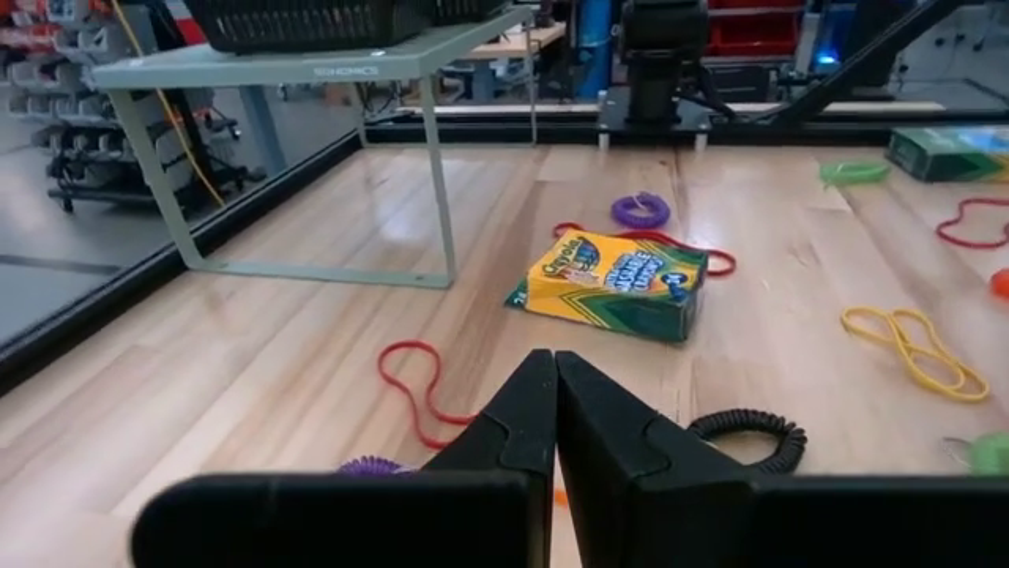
<question>Quick one: in the image, is the black basket seen at x=249, y=26 right of the yellow-green crayon box seen at x=610, y=283 or left of it?
A: left
B: right</question>
<answer>A</answer>
<question>Is the yellow-green crayon box seen at x=610, y=283 narrow enough to be grasped by fingers that can open only to 200 mm?
A: No
B: Yes</question>
<answer>B</answer>
<question>To be centred horizontally in the shot, must the grey-green stand seen at x=191, y=68 move to the right or to the left?
A: left
B: right</question>
<answer>B</answer>
<question>To put the black basket seen at x=249, y=26 where the purple coil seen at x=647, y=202 is, should it go right or left in the photo?
A: right
B: left</question>
<answer>A</answer>
<question>To place the purple coil at the black basket seen at x=249, y=26, would a person move it down or up in the picture?
A: up
B: down</question>
<answer>A</answer>
